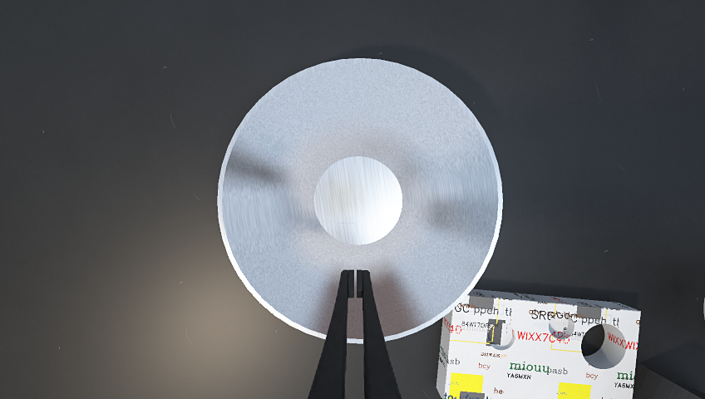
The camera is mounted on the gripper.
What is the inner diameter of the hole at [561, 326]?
0.020 m.
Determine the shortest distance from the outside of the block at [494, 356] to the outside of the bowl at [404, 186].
0.028 m.
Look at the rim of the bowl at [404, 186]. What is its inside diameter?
0.188 m.
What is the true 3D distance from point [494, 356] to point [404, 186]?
0.148 m.
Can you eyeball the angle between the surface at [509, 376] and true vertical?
90°.
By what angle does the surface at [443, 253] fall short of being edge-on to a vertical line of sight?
46°.
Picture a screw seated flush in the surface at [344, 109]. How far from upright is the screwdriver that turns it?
44°.
